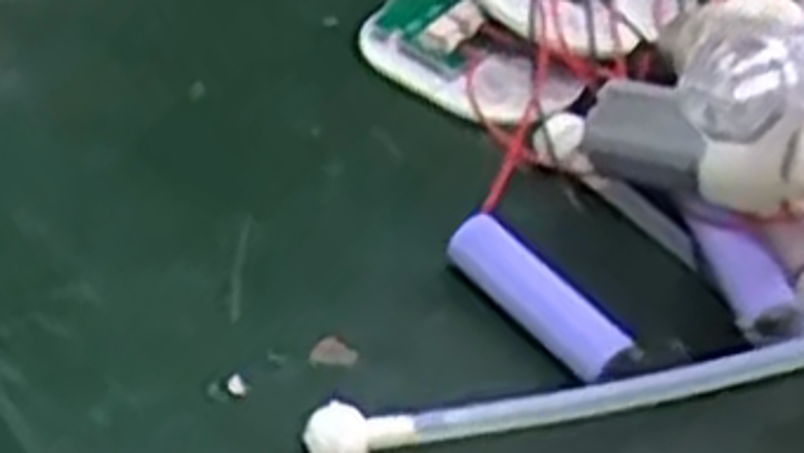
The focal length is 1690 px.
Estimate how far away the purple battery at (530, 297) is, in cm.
39.1
